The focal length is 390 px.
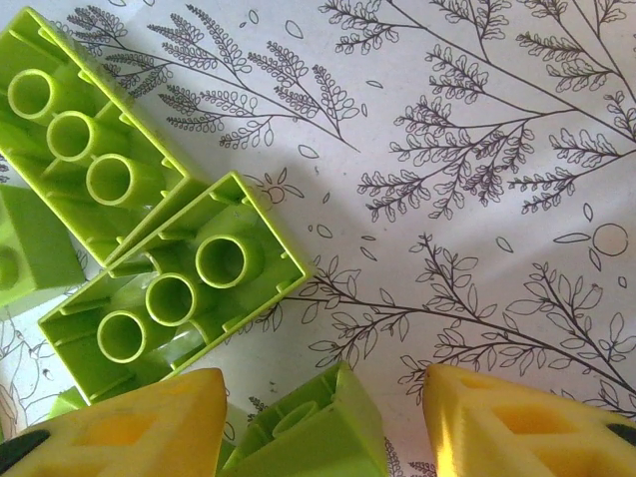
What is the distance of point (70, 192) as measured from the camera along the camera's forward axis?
0.10 m

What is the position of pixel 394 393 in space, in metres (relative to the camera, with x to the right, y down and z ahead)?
(0.022, 0.044, 0.109)

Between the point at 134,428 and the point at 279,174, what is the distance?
0.238 feet

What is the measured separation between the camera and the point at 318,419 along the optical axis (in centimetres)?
8.3

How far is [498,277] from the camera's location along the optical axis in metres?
0.11

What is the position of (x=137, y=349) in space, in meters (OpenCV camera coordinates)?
(-0.046, 0.028, 0.099)

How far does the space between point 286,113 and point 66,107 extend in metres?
0.06

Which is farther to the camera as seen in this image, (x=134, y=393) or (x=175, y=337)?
(x=175, y=337)

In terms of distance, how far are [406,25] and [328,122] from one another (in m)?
0.04

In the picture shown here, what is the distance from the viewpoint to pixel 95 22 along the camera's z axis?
12.2 centimetres

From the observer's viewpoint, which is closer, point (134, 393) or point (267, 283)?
point (134, 393)

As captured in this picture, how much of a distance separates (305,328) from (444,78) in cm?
8.2

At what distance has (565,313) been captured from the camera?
0.10 metres

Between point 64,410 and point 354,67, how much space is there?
0.12 meters

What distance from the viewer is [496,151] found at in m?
0.11

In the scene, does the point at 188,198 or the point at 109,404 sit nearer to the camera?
the point at 109,404

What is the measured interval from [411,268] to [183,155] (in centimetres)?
7.1

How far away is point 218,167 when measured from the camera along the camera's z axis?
0.12 m

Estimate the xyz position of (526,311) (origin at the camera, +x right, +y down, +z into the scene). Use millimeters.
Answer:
(57, 20, 106)

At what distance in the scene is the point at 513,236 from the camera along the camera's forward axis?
107 mm

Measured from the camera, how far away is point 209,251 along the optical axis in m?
0.10
